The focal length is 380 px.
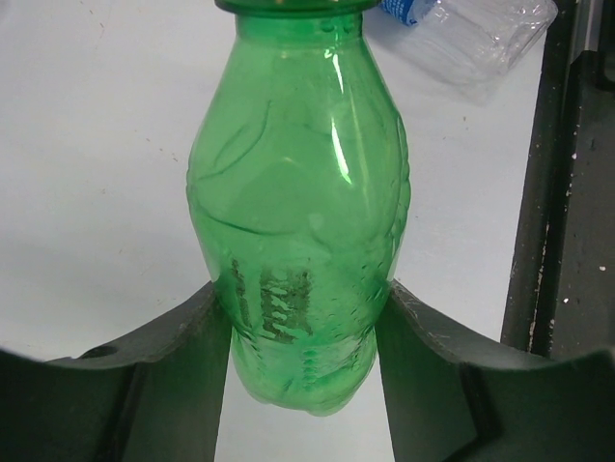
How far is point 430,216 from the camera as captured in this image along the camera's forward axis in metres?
0.299

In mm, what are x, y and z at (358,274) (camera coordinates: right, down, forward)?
(13, 11, 96)

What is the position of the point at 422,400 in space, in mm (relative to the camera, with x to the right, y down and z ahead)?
(26, 38, 84)

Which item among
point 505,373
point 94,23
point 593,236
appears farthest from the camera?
point 94,23

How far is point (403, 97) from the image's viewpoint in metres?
0.321

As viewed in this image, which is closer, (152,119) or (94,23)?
(152,119)

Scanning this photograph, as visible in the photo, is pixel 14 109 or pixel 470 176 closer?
pixel 470 176

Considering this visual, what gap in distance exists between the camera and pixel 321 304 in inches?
3.87

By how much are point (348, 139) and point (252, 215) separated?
1.05 inches

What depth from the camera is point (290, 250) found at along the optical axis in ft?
0.286

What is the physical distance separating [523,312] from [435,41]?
0.239 meters

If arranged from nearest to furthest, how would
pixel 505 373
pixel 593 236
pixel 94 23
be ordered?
pixel 505 373 < pixel 593 236 < pixel 94 23

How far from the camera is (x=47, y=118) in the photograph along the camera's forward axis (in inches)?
13.13

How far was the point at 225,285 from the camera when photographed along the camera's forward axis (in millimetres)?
103

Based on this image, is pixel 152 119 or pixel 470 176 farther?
pixel 152 119

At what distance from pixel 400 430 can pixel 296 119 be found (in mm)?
88

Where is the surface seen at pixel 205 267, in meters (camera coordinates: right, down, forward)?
(-0.081, 0.029, 0.298)

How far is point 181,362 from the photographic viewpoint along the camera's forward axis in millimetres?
82

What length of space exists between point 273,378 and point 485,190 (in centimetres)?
24.7

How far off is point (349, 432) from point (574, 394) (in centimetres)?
25.8

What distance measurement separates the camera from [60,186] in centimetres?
31.9

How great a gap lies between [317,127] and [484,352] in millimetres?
56

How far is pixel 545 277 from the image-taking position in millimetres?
286
